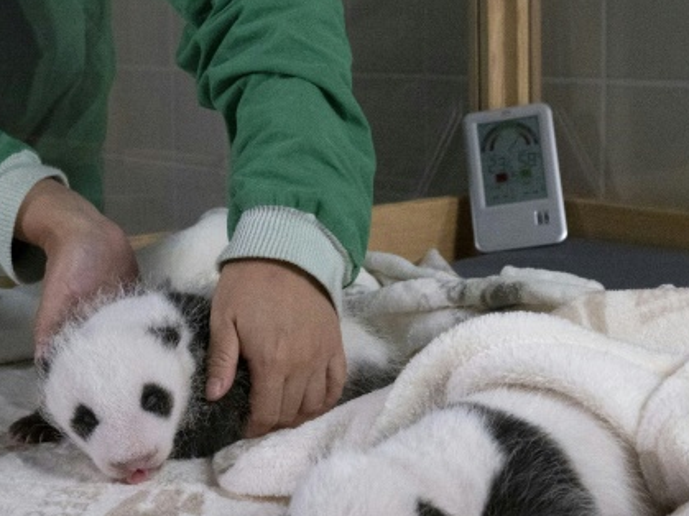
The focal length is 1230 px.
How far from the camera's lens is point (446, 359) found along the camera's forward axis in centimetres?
81

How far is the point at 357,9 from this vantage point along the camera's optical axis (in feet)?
5.98

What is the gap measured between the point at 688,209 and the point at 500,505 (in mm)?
1037

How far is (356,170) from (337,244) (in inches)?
4.6

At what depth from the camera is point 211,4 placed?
1187mm

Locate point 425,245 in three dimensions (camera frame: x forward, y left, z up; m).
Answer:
(1.70, -0.11, 0.02)

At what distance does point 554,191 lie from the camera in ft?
5.42

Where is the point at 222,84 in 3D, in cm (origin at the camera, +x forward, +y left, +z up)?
(112, 11, 15)

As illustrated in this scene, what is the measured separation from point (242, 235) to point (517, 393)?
0.87 ft

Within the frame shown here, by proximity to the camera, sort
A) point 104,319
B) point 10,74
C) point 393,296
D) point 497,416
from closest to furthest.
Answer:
point 497,416
point 104,319
point 393,296
point 10,74

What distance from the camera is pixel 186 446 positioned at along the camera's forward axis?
91cm

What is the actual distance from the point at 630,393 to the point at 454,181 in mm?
1090

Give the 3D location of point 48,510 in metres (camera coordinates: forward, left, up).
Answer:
(0.80, 0.19, -0.16)

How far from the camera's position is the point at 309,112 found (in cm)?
105

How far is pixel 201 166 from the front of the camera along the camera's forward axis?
158 cm

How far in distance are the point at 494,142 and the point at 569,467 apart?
1051 mm

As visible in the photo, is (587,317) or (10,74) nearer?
(587,317)

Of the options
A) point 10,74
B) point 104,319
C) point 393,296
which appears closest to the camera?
point 104,319

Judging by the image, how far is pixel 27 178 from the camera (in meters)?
1.04

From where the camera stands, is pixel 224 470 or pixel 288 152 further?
pixel 288 152

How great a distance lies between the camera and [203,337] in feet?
3.10

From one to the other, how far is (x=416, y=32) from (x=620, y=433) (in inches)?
46.7

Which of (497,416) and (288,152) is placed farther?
(288,152)
